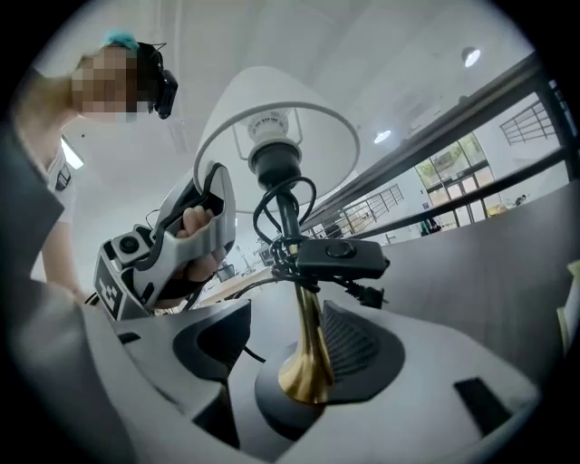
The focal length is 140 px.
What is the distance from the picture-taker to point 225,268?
3223mm

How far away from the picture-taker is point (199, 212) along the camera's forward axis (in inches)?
3.85

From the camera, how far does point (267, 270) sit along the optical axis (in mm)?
1596

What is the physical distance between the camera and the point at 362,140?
11.883 feet

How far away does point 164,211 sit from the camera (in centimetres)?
12.1

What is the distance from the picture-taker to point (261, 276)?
5.161 ft

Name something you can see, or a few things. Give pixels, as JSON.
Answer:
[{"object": "brass stem", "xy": [308, 349]}]
